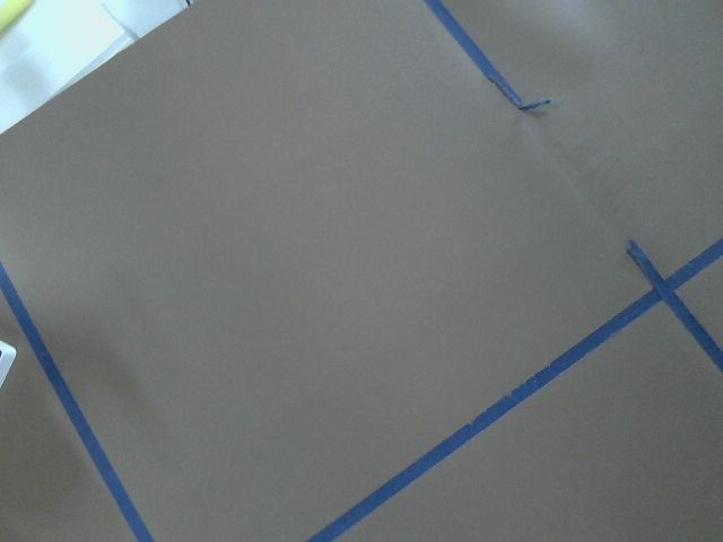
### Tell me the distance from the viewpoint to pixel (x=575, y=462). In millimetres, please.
358 millimetres

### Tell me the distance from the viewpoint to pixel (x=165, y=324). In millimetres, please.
391 millimetres

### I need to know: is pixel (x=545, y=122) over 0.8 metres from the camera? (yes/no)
no

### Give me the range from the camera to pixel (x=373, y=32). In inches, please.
16.4 inches

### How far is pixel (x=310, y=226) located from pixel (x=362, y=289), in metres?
0.062 metres

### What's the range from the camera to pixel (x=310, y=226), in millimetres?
396 millimetres

